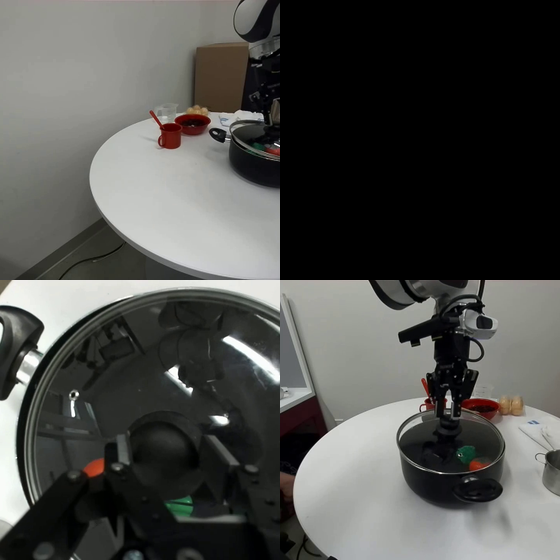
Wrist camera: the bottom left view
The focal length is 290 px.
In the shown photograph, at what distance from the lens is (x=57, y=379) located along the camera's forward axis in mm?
215

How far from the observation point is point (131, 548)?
0.088 m

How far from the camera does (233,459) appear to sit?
0.466ft

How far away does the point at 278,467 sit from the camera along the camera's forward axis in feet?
0.692

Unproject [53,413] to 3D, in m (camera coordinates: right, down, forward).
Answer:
(-0.068, -0.005, 0.220)

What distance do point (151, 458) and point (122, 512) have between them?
0.218 ft

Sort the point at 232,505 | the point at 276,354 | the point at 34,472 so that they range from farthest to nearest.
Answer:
1. the point at 34,472
2. the point at 276,354
3. the point at 232,505

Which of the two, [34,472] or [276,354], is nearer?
[276,354]

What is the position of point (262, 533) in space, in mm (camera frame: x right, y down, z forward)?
(35, 32, 86)

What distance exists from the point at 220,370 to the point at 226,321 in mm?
33

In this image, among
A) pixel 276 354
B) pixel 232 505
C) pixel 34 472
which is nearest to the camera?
pixel 232 505

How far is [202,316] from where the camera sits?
0.668 ft

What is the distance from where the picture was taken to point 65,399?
219mm

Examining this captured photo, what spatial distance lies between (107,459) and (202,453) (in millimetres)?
59

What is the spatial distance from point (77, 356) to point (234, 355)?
4.43 inches

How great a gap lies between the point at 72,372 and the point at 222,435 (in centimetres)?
11.9

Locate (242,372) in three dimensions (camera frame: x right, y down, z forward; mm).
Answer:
(70, -33, 205)

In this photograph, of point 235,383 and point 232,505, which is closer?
point 232,505

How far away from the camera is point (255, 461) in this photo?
0.211 metres

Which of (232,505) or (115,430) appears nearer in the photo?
(232,505)

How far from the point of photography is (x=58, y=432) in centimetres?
22.2

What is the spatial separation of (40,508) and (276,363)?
0.178 m

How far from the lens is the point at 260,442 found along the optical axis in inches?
8.28
